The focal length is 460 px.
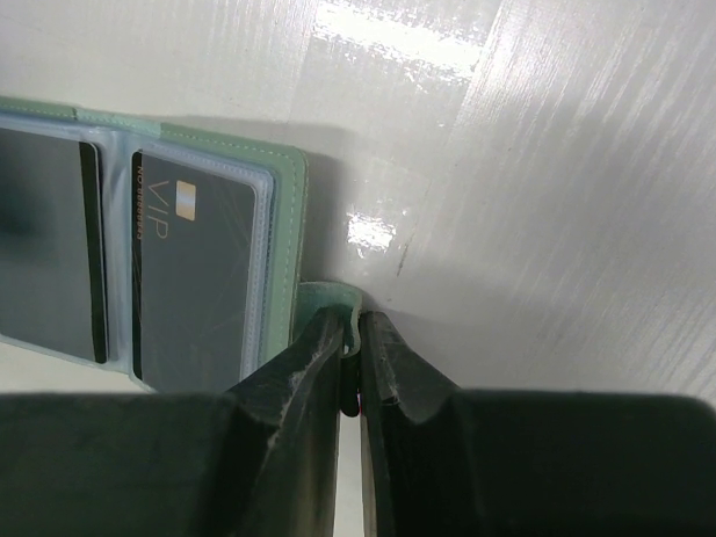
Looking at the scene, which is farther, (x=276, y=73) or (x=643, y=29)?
(x=276, y=73)

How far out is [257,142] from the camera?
13.5 cm

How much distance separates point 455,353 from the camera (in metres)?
0.146

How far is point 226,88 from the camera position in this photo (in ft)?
0.458

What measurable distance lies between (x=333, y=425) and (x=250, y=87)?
0.332 feet

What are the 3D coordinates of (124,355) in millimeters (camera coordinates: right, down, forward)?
(-89, 34, 173)

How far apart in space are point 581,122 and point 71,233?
0.168 meters

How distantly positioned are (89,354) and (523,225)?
165mm

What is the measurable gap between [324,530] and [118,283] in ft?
0.387

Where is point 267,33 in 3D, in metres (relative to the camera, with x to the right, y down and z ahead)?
(-0.026, -0.069, 0.132)

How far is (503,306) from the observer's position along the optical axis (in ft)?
0.453

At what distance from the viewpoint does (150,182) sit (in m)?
0.142

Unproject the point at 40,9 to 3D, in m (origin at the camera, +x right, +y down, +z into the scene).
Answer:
(-0.105, -0.086, 0.148)

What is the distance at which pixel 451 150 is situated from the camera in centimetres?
12.8

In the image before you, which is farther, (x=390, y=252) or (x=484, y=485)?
(x=390, y=252)

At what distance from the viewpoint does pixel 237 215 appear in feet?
0.431

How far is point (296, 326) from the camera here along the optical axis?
145mm

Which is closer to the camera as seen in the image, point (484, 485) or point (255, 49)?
point (484, 485)

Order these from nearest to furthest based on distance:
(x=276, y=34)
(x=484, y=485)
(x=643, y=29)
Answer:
(x=484, y=485) → (x=643, y=29) → (x=276, y=34)

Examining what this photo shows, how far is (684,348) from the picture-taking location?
0.423ft

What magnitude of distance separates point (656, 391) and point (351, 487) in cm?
11.1

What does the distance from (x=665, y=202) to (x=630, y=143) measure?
0.019m

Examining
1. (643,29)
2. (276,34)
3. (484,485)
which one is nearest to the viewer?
(484,485)
